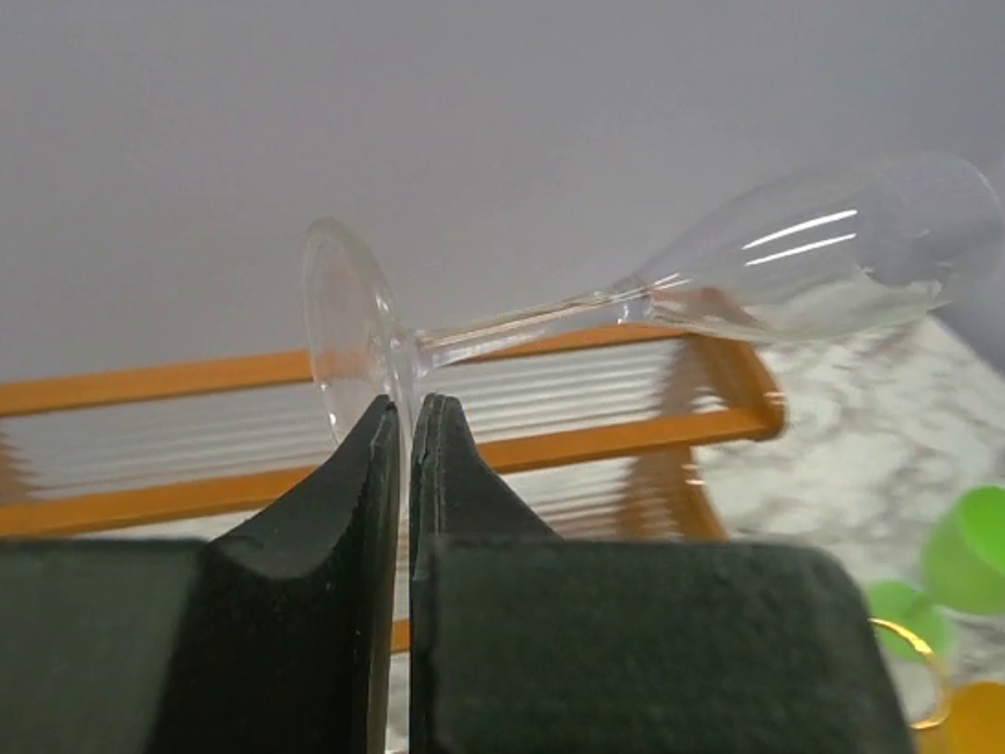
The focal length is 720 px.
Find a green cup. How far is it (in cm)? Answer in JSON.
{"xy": [974, 562], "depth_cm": 52.2}
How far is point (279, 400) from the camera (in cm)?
44.1
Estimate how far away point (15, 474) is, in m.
0.419
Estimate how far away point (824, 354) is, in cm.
87.4
